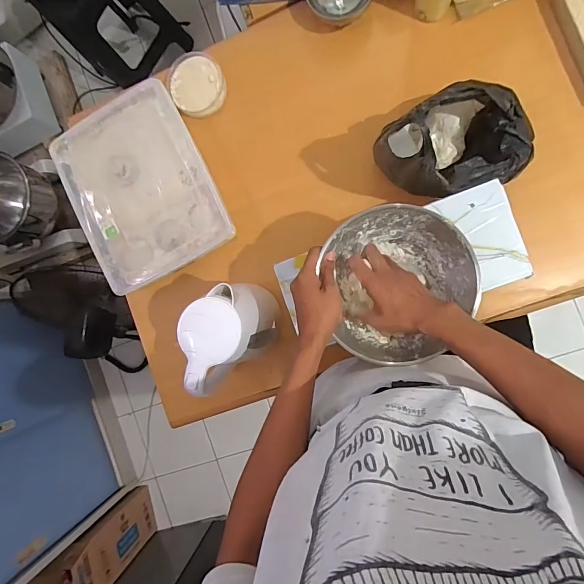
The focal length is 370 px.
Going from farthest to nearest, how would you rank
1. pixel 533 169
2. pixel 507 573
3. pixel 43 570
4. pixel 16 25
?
pixel 16 25
pixel 43 570
pixel 533 169
pixel 507 573

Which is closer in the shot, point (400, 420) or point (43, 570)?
point (400, 420)

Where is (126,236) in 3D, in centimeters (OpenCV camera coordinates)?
(-32.9, -11.0, 74.2)

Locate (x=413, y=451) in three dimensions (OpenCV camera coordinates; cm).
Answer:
(10.5, 13.9, 32.4)

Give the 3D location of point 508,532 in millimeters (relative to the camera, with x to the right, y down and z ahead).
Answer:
(144, 160, 248)

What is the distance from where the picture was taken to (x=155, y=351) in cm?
79.4

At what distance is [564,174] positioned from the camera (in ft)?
2.310

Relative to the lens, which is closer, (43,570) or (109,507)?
(43,570)

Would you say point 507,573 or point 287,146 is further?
point 287,146

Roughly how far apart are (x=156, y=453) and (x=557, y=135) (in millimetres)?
1764

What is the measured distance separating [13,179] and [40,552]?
1287 mm

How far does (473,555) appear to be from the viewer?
0.770 ft

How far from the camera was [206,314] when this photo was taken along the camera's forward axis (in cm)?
57.1

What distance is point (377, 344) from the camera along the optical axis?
0.561 meters

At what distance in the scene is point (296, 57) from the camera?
74.6 centimetres

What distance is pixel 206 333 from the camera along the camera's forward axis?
0.575 metres

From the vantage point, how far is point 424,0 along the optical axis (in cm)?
66.7

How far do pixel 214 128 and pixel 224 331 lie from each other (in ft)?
1.460

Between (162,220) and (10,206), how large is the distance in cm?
89.5

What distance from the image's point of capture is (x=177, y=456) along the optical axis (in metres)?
1.683

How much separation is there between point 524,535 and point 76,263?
1603mm

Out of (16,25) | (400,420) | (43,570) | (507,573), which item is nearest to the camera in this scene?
(507,573)

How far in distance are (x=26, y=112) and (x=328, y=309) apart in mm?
1449
